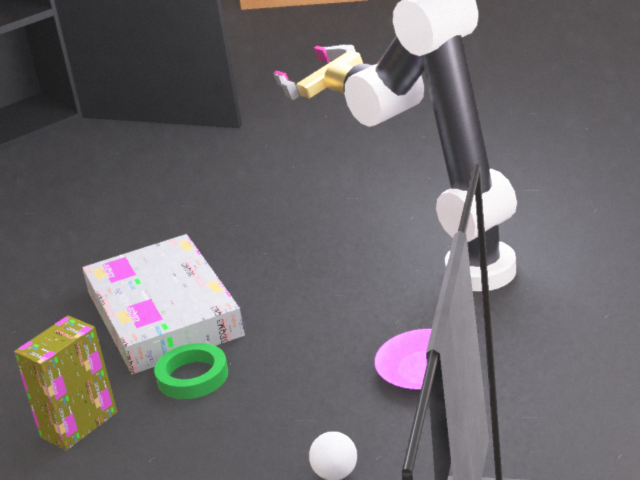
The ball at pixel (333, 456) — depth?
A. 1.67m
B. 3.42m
A

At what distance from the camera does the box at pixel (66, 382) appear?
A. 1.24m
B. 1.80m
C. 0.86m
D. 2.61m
B

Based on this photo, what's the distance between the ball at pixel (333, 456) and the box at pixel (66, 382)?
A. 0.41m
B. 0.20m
A

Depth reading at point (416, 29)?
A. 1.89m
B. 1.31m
A

